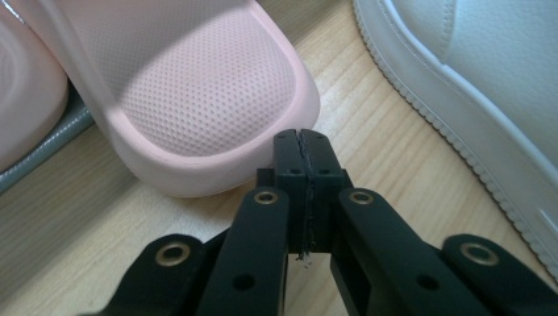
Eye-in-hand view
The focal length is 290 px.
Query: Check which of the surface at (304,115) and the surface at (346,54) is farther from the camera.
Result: The surface at (346,54).
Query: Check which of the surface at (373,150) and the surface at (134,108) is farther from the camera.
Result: The surface at (373,150).
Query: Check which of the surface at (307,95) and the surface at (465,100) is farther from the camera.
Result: The surface at (465,100).
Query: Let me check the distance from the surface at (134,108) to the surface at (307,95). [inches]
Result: 2.6 inches.
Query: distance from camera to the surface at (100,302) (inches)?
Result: 4.6 inches.
